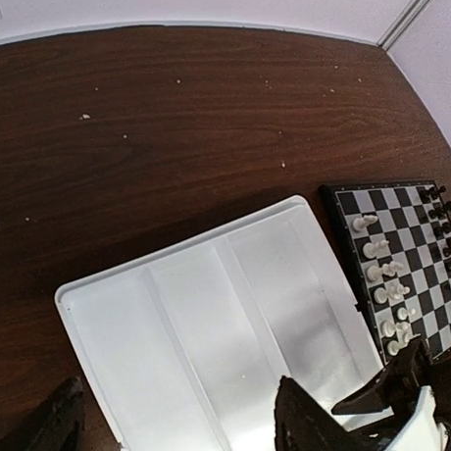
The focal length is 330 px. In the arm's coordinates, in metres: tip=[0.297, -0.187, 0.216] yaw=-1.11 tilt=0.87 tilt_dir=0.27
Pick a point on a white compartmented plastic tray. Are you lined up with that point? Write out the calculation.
White compartmented plastic tray: pixel (186, 333)
Where the gripper would land if lowered vertically: (131, 375)
Offset right in the picture ≈ 0.049 m
Offset up in the picture ≈ 0.040 m
Picture right, in the arm's axes = (cos(yaw), sin(yaw)) = (cos(-1.11), sin(-1.11)) = (0.445, -0.896)
Picture up, in the arm's axes = (-sin(yaw), cos(yaw)) = (0.896, 0.445)
Move = offset right · picture right + offset up · picture up = 0.049 · (0.445, -0.896) + 0.040 · (0.896, 0.445) = (0.058, -0.026) m
New position = tip + move = (0.297, -0.187) + (0.058, -0.026) = (0.355, -0.213) m
Distance to move = √(0.058² + (-0.026)²) = 0.064 m
Lined up (within 0.02 m)? 0.064 ≥ 0.02, so no
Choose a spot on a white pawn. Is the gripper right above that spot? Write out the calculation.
White pawn: pixel (361, 223)
Where the gripper would land if lowered vertically: (131, 375)
Offset right in the picture ≈ 0.271 m
Offset up in the picture ≈ 0.167 m
Picture right, in the arm's axes = (cos(yaw), sin(yaw)) = (cos(-1.11), sin(-1.11)) = (0.445, -0.896)
Picture up, in the arm's axes = (-sin(yaw), cos(yaw)) = (0.896, 0.445)
Move = offset right · picture right + offset up · picture up = 0.271 · (0.445, -0.896) + 0.167 · (0.896, 0.445) = (0.270, -0.169) m
New position = tip + move = (0.297, -0.187) + (0.270, -0.169) = (0.567, -0.356) m
Distance to move = √(0.270² + (-0.169)²) = 0.319 m
Lined up (within 0.02 m)? 0.319 ≥ 0.02, so no
